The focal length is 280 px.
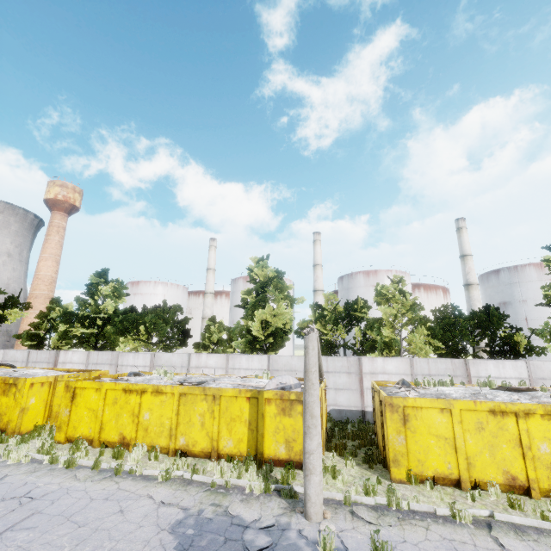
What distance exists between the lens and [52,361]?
2194 centimetres

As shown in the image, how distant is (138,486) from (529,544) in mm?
10320

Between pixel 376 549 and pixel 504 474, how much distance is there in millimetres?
5603

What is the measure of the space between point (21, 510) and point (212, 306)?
4575 centimetres

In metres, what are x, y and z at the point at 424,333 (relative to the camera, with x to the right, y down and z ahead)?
(9.91, 3.88, 18.39)

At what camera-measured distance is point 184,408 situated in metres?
11.3

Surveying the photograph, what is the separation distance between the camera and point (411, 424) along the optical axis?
937 centimetres

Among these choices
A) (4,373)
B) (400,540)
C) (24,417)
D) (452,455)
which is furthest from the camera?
(4,373)

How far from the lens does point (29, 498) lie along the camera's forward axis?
7855 millimetres

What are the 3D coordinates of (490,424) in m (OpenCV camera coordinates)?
(6.92, 4.81, 8.88)

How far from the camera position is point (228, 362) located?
18.8 meters

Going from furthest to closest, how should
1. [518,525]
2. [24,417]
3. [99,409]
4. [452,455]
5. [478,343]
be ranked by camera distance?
[478,343]
[24,417]
[99,409]
[452,455]
[518,525]

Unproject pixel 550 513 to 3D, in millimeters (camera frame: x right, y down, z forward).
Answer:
(7371, 6379, 7383)

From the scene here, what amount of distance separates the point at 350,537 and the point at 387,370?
11.2 meters

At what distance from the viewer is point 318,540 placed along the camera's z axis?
601 centimetres

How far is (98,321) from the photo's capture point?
25.8 m

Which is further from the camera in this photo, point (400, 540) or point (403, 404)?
point (403, 404)

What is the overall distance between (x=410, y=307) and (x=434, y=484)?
36.6ft

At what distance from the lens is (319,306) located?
20984 millimetres

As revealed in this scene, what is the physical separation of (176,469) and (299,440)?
14.3 ft

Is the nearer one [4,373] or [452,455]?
[452,455]

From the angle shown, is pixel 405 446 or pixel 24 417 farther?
pixel 24 417

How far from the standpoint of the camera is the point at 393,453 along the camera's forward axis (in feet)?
30.3
